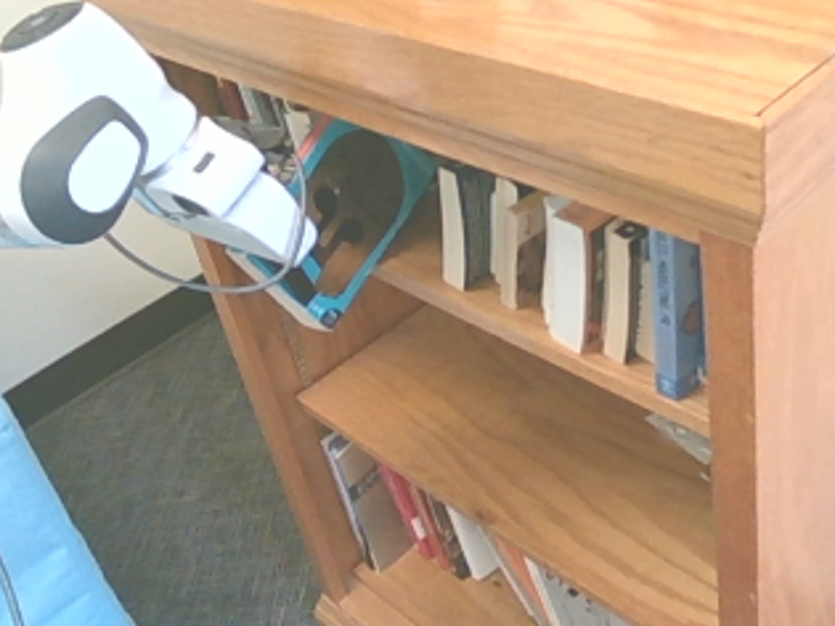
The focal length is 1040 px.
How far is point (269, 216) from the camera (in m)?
0.820
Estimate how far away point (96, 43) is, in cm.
74.4
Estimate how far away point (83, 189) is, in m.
0.719
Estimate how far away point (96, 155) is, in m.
0.725
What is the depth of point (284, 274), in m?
0.938
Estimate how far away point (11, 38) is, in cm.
73.8
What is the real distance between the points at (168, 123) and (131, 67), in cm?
5.3
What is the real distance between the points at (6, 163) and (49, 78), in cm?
6.6
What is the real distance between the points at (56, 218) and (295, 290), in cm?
27.8
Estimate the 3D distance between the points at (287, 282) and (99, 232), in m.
0.229
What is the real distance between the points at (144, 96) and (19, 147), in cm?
10.1
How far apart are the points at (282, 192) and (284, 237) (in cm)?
3.6
